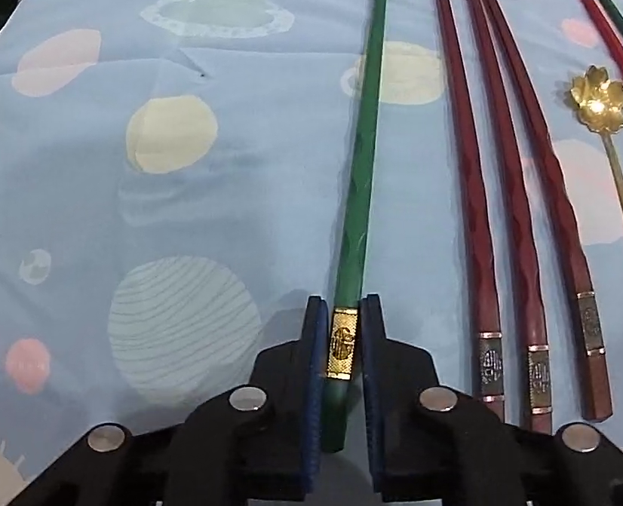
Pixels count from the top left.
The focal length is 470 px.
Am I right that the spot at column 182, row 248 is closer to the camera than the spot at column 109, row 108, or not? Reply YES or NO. YES
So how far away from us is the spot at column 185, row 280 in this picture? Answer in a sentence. I'd estimate 13.7 cm.
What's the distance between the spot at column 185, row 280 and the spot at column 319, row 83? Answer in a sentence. I get 8.5 cm.
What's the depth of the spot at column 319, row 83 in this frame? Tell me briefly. Around 16.2 cm.
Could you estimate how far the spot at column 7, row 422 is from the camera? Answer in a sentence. That's 12.2 cm.
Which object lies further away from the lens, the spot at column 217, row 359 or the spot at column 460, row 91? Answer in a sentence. It's the spot at column 460, row 91.
